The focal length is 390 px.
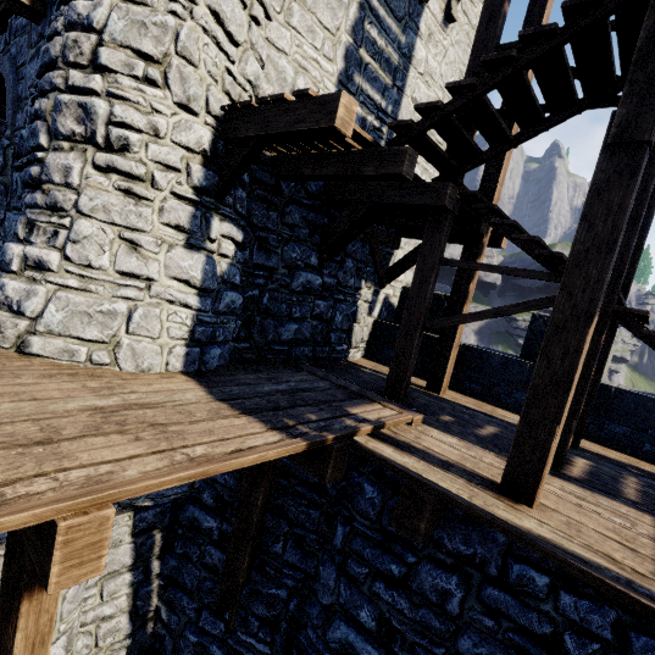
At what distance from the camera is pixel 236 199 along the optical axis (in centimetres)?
558

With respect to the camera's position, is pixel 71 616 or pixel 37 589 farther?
pixel 71 616

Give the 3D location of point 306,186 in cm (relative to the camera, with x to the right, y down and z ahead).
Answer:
(-38, -251, 690)

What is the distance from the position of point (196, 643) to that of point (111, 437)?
3910mm

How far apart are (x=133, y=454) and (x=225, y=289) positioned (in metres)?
3.16

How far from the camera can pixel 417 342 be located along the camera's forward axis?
6427 millimetres

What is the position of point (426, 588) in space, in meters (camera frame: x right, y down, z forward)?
(0.97, 2.60, 3.96)

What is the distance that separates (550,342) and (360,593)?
331 cm

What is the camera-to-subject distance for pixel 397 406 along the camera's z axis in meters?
5.80

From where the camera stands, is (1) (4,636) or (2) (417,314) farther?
(2) (417,314)

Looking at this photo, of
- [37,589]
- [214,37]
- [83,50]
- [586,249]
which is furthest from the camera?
[214,37]

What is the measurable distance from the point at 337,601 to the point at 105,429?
10.5 ft

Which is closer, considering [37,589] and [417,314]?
[37,589]

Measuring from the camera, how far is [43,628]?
2.71m

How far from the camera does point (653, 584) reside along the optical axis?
308 cm

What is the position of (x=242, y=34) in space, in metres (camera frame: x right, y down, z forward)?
(-1.15, -3.93, 5.16)

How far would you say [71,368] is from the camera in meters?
4.25

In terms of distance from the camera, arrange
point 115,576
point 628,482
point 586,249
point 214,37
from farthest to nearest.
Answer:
point 628,482
point 115,576
point 214,37
point 586,249

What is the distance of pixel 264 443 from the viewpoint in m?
3.61

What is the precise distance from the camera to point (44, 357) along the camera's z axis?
14.2 feet

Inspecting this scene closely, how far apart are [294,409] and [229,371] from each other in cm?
143

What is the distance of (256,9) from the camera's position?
17.5ft

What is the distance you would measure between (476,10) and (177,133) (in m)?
9.65
